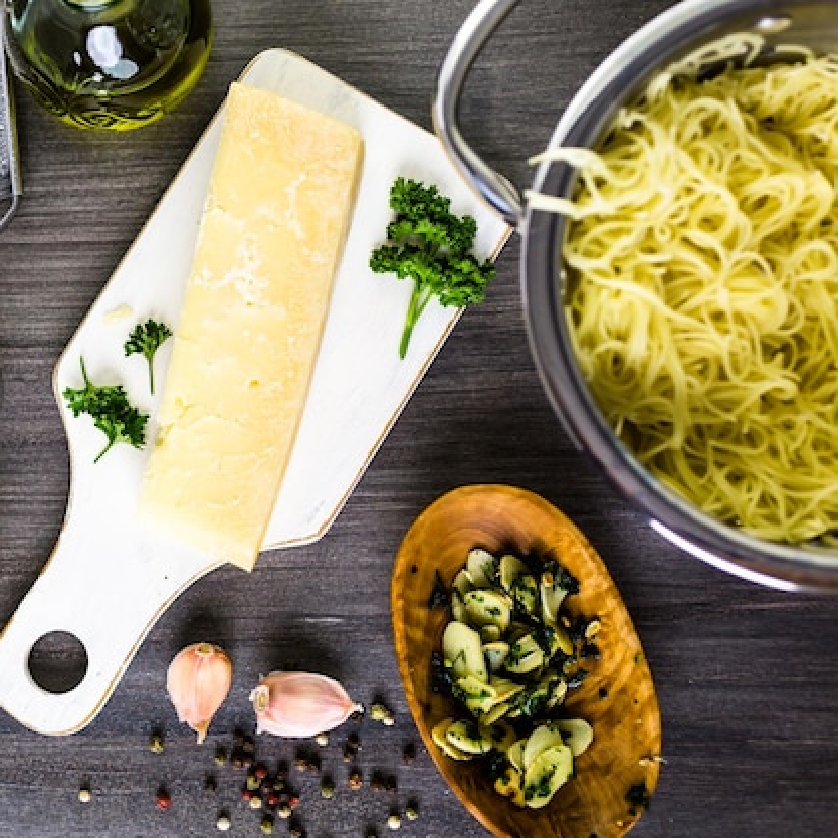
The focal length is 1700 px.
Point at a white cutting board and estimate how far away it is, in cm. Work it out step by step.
Pixel: (332, 425)
Edge pixels: (19, 720), (410, 123)
Span in the image = √((410 - 19)² + (720 - 123)²) = 714 px
True span ≈ 25.7 cm
Distance = focal length · true span / span in the image = 1700 · 25.7 / 714 = 61.2 cm
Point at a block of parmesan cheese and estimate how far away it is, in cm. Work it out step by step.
Pixel: (252, 324)
Edge pixels: (199, 545), (296, 103)
Span in the image = √((296 - 199)² + (545 - 103)²) = 453 px
True span ≈ 16.0 cm
Distance = focal length · true span / span in the image = 1700 · 16.0 / 453 = 60.0 cm
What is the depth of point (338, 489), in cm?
61.0
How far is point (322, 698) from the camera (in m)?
0.617
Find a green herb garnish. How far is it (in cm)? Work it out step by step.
Pixel: (431, 252)
Edge pixels: (406, 177), (449, 304)
Span in the image = √((449 - 406)² + (304 - 177)²) = 134 px
True span ≈ 4.7 cm
Distance = focal length · true span / span in the image = 1700 · 4.7 / 134 = 59.6 cm
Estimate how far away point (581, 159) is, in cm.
50.2
